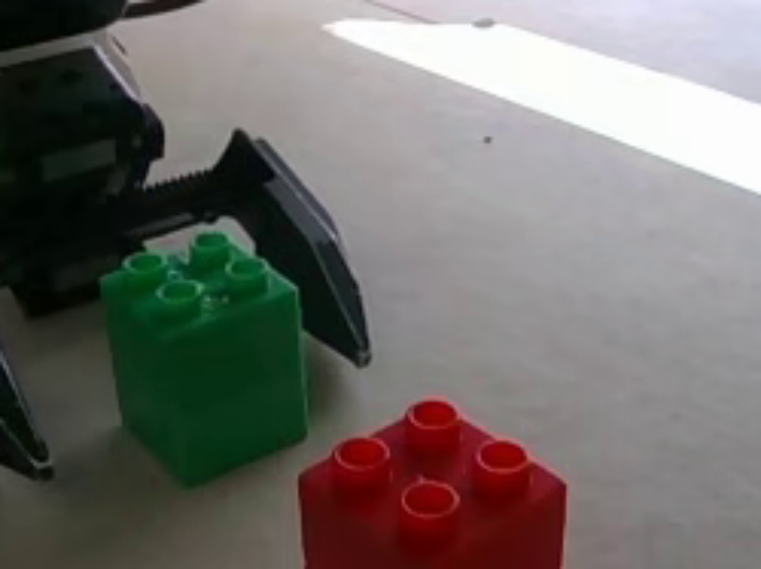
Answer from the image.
Would you mind estimating how wide the green cube at (208, 342) is?
(A) 10 mm
(B) 43 mm
(C) 5 mm
(D) 20 mm
B
Distance from camera: which is greater, the red cube at (430, 518) or the green cube at (208, 342)?
(A) the green cube
(B) the red cube
A
